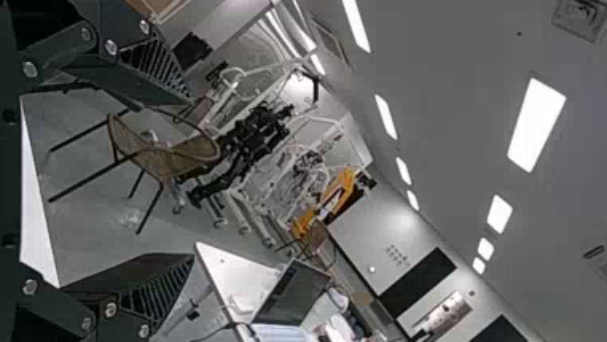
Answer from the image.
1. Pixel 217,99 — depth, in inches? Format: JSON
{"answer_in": 148}
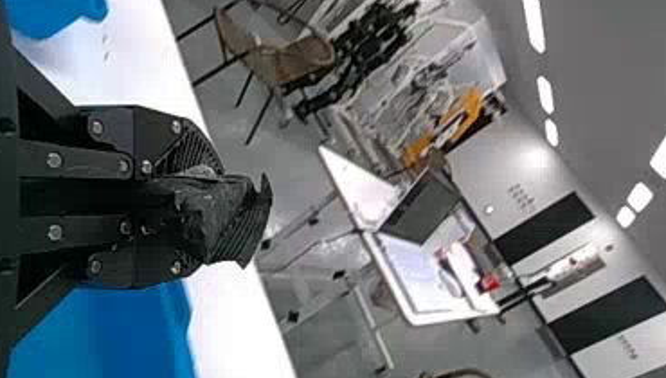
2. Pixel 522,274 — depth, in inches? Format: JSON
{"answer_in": 325}
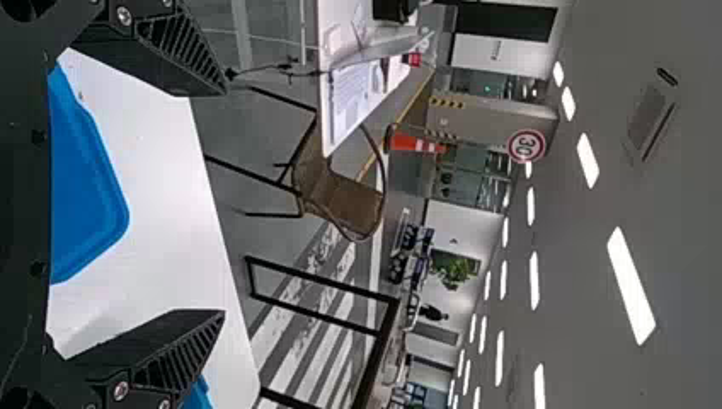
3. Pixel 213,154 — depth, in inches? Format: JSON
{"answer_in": 68}
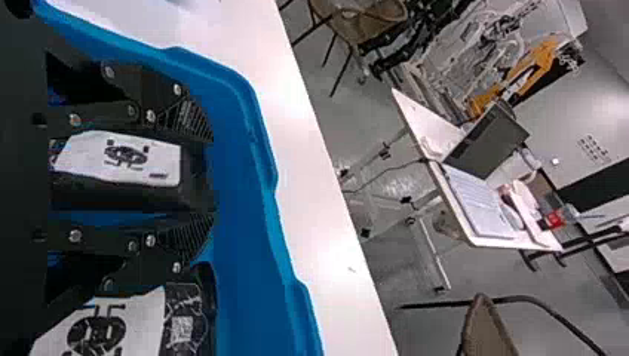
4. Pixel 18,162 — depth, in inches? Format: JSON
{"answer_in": 3}
